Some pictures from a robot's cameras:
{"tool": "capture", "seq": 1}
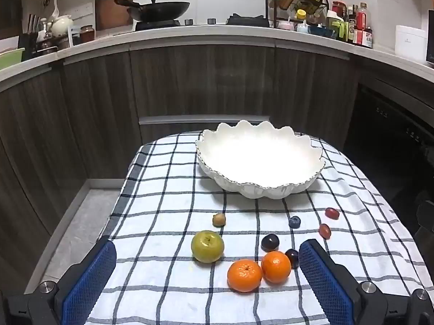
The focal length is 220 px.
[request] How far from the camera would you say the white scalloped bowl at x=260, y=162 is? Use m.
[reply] ~0.530 m
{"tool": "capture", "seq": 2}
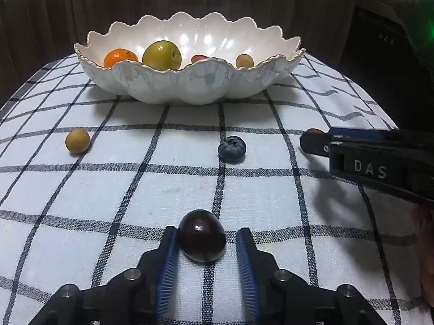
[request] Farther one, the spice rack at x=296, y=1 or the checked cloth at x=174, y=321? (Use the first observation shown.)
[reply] The spice rack
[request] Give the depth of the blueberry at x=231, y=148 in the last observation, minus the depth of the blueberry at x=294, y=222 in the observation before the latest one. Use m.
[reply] -0.194 m
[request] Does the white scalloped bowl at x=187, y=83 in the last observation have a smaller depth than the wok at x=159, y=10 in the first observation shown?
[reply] Yep
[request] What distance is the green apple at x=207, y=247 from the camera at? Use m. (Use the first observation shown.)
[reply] ~0.292 m
